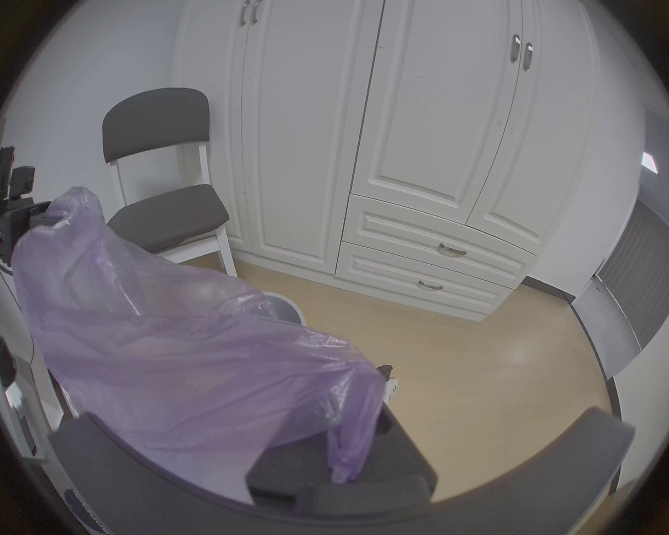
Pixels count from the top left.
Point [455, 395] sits 509 mm from the camera.
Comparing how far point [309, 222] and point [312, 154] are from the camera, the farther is point [309, 222].
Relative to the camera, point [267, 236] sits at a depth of 755 mm.
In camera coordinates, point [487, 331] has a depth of 745 mm.
